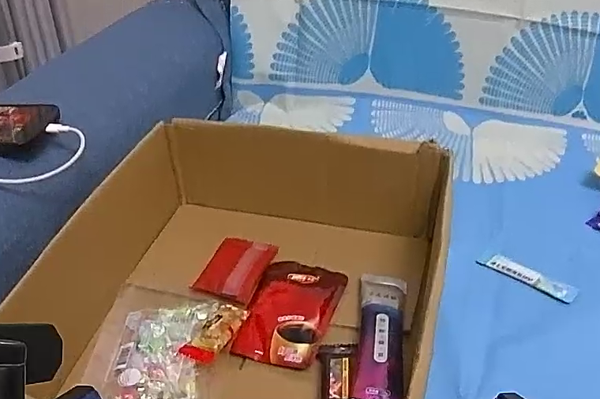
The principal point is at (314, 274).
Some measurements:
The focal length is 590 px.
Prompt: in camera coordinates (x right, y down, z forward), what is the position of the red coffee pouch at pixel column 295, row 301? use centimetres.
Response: (-0.2, 3.9, 50.1)

